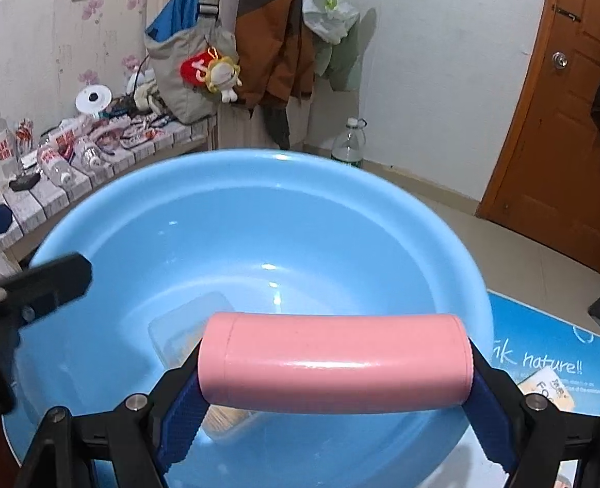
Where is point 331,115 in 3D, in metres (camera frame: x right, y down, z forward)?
(0.154, -0.665, 1.536)

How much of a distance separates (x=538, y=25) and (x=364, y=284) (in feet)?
4.649

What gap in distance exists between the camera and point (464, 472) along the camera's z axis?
14.1cm

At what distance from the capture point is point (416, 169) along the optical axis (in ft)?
4.847

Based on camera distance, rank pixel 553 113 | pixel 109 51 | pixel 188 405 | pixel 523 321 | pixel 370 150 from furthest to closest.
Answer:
pixel 370 150
pixel 553 113
pixel 109 51
pixel 523 321
pixel 188 405

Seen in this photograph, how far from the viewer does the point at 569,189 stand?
1055 millimetres

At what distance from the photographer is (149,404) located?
0.071m

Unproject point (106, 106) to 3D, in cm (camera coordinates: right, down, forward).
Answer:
(-67.7, -46.4, 85.9)

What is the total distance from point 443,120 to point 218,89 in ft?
3.320

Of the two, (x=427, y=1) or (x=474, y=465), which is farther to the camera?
(x=427, y=1)

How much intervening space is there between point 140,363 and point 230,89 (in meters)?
0.827

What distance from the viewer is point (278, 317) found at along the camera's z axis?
0.338 feet

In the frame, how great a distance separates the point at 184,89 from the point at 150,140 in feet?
0.594

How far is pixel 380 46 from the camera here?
121.5cm

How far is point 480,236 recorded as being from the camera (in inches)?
50.62

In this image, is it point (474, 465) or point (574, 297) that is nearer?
point (474, 465)

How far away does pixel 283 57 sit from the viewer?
87.0cm

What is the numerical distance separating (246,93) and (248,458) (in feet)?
3.171

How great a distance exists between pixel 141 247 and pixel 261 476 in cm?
17.4

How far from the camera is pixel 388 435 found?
0.112 metres

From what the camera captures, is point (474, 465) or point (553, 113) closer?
point (474, 465)

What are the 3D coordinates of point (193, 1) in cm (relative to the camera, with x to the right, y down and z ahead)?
(-33.8, -71.0, 69.1)

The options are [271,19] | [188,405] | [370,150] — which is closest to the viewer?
[188,405]
